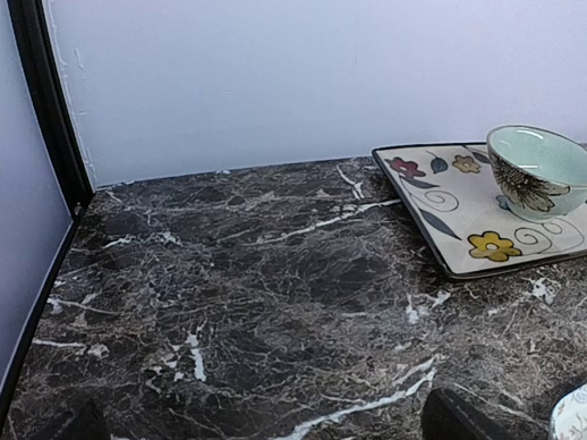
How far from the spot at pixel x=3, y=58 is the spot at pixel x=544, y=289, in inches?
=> Roughly 21.2 in
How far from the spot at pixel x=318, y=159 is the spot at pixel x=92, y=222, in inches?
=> Roughly 11.0 in
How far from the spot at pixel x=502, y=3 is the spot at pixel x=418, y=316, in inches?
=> Roughly 16.2 in
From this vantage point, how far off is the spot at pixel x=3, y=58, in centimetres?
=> Roughly 29.0 cm
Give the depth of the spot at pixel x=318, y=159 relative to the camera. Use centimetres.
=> Roughly 48.4 cm
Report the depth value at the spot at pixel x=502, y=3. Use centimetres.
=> Roughly 39.8 cm
